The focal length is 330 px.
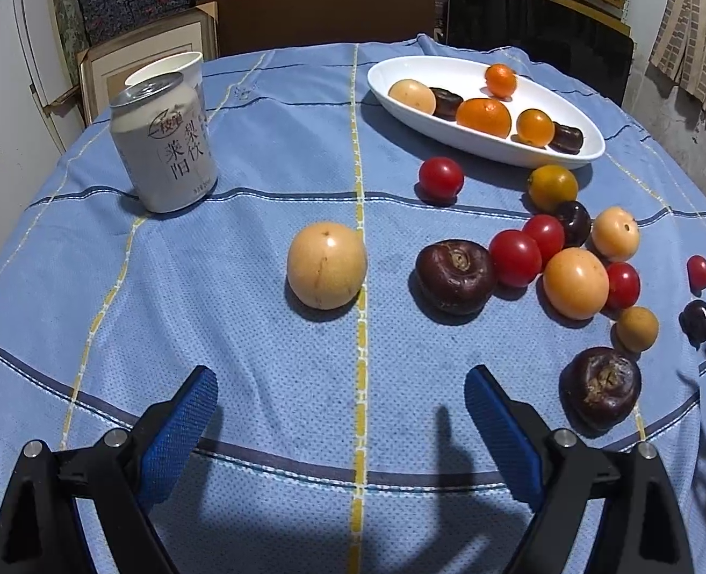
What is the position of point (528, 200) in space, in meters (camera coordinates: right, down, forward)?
(0.134, -0.064, 0.219)

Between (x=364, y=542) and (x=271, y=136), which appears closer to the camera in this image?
(x=364, y=542)

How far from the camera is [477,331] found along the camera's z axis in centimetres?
15.7

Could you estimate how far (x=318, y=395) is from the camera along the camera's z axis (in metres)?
0.138

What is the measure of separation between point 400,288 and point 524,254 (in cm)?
6.9

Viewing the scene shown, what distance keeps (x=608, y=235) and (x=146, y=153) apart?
0.304 metres

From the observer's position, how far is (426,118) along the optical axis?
0.722 ft

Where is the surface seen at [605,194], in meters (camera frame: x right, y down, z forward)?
(0.241, -0.086, 0.237)

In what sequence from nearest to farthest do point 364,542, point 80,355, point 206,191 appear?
point 364,542 → point 80,355 → point 206,191

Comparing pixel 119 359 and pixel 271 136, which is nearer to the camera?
pixel 119 359

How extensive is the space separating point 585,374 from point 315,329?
13.4 centimetres

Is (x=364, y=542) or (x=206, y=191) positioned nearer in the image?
(x=364, y=542)

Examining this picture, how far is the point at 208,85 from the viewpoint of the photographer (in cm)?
37.2

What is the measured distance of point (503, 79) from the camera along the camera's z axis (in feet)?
0.994

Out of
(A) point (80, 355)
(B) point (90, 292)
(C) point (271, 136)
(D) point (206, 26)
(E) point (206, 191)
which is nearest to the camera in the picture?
(A) point (80, 355)

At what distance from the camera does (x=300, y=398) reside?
0.136 metres

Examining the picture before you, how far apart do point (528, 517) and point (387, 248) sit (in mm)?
159

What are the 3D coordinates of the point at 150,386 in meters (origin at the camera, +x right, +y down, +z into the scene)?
(-0.098, 0.049, 0.134)

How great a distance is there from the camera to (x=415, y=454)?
4.83 inches

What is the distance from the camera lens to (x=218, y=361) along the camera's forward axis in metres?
0.143

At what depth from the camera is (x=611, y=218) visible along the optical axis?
172 millimetres

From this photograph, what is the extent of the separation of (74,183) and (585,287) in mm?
418

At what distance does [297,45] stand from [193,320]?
124.1cm
